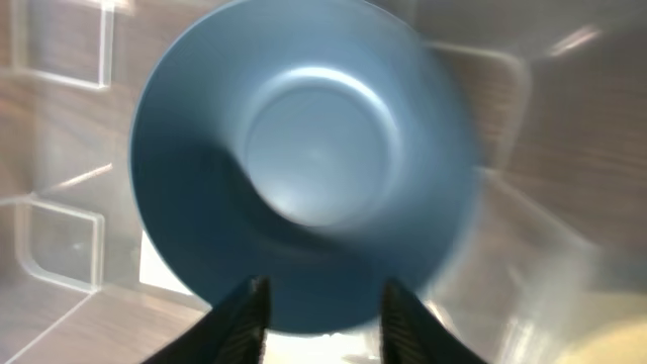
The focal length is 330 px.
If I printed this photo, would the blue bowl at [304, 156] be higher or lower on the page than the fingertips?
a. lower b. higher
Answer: b
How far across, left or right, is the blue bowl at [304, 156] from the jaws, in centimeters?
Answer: left by 1.1 centimeters
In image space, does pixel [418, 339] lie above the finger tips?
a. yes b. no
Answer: b
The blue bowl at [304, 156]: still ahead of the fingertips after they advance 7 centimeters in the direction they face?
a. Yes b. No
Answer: a
